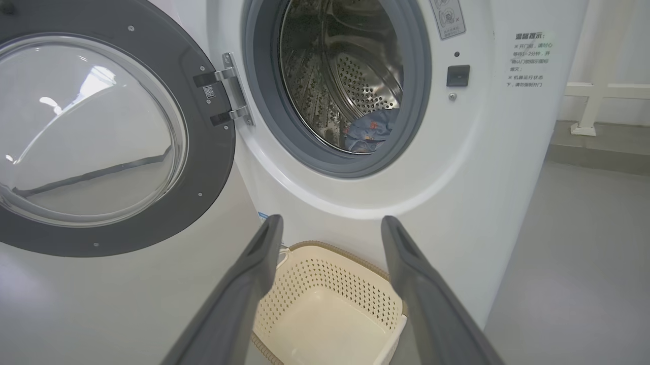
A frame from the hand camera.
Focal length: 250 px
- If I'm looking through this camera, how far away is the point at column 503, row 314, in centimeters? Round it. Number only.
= 49
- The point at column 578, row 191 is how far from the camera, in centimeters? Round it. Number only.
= 74
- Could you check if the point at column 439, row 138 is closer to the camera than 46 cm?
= yes
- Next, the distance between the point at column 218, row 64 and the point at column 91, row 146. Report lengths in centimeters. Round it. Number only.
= 26
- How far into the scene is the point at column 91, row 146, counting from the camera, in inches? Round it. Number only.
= 15
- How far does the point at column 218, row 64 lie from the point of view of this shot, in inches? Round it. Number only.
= 19
